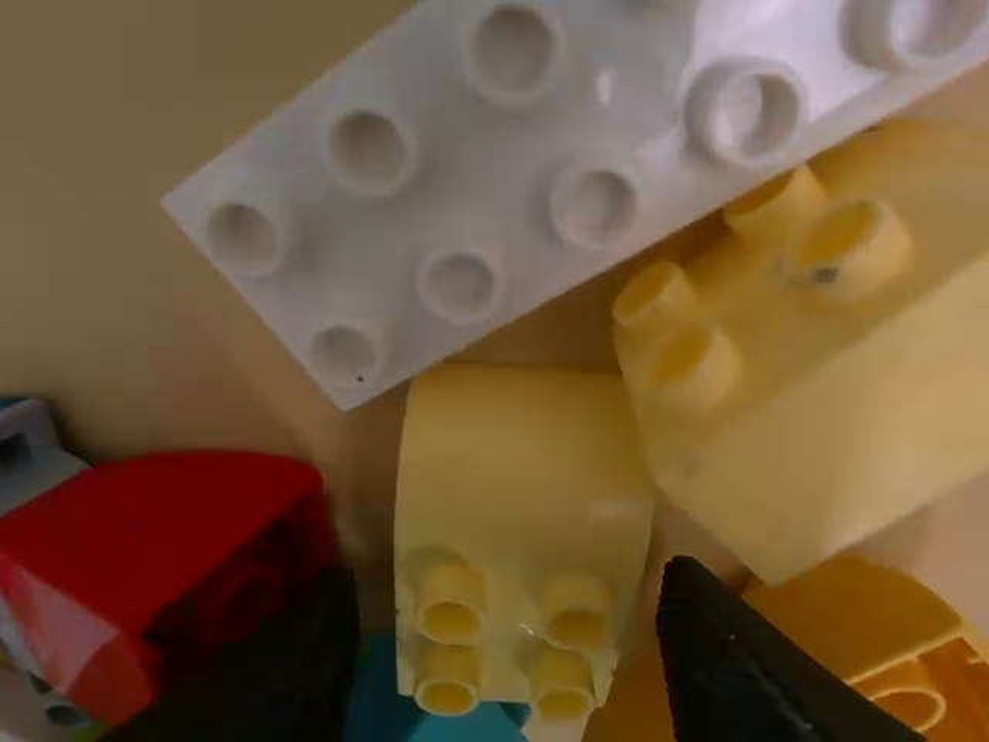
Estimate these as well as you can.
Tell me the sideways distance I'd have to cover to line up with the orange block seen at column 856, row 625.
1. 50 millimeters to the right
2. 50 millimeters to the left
1. 50 millimeters to the right
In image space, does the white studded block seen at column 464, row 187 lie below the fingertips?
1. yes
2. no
2. no
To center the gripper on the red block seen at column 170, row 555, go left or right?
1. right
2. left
2. left
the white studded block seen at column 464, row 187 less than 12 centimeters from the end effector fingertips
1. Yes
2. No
1. Yes
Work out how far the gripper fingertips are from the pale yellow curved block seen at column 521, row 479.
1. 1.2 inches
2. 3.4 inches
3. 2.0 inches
1. 1.2 inches
